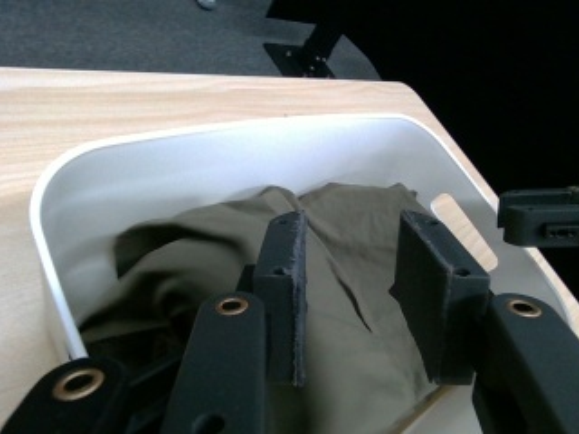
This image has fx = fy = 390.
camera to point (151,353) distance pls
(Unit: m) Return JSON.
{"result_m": 0.194}
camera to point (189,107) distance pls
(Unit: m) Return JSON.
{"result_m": 0.338}
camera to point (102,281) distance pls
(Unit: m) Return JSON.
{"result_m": 0.223}
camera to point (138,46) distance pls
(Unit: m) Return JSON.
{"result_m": 1.295}
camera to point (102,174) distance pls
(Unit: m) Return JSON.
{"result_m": 0.178}
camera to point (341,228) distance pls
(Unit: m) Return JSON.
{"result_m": 0.267}
